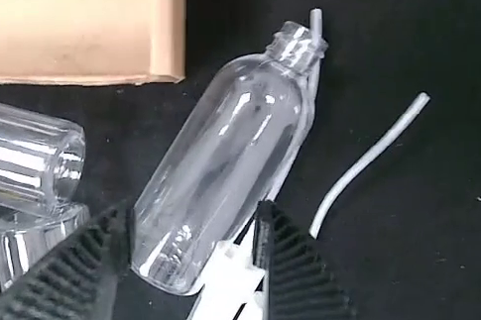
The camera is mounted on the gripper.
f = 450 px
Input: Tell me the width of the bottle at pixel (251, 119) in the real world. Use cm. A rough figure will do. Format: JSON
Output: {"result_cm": 4}
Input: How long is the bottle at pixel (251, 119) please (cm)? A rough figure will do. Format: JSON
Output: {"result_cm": 11}
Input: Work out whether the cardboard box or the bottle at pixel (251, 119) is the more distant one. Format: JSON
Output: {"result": "cardboard box"}
